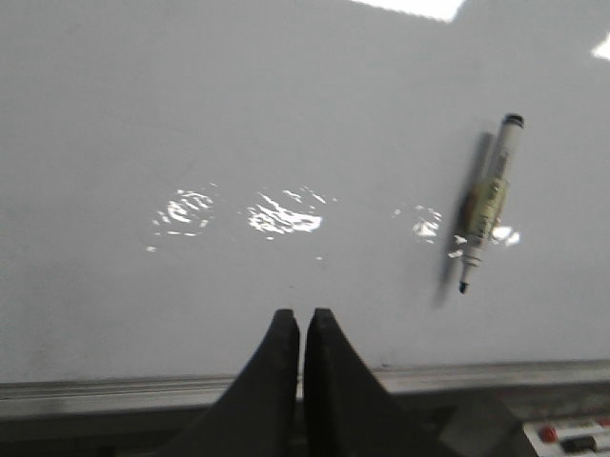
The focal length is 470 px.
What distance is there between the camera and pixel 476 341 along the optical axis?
34.6cm

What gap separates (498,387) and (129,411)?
0.839 feet

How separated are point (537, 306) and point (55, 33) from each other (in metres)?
0.37

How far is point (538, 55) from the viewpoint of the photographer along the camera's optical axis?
35.6 cm

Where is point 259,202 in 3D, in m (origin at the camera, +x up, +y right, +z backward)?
(0.004, -0.028, -0.290)

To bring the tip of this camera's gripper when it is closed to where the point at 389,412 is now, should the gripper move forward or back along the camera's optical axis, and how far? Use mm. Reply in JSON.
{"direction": "back", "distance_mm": 44}

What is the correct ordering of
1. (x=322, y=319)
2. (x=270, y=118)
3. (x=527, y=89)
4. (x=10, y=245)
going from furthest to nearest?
(x=527, y=89)
(x=270, y=118)
(x=10, y=245)
(x=322, y=319)

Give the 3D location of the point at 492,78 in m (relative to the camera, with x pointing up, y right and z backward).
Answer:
(0.095, 0.135, -0.343)

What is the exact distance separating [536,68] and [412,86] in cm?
10.8

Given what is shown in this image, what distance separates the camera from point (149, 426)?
10.53 inches

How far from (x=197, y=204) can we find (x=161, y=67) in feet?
0.26

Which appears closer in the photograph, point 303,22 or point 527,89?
point 303,22

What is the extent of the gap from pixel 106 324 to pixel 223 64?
163 mm

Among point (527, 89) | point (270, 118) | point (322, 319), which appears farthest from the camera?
point (527, 89)

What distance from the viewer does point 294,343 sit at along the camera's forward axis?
9.5 cm

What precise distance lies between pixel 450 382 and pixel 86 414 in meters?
0.24

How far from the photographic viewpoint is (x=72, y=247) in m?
0.26

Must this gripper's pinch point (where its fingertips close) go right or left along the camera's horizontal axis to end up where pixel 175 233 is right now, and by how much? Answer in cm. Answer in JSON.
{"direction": "left", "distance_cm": 7.5}

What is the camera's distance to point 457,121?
1.100 ft

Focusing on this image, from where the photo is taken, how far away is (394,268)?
322mm

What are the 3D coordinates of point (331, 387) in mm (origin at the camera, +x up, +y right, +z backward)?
(-30, 4, -79)

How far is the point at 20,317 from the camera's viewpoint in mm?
249

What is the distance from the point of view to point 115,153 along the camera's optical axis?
26.1 cm

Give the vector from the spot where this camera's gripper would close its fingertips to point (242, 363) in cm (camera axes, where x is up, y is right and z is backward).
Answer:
(-6.1, -3.8, -17.2)

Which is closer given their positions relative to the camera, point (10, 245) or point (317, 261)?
point (10, 245)

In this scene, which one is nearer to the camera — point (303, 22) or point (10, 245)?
point (10, 245)

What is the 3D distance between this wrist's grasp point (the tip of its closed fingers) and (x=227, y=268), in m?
0.17
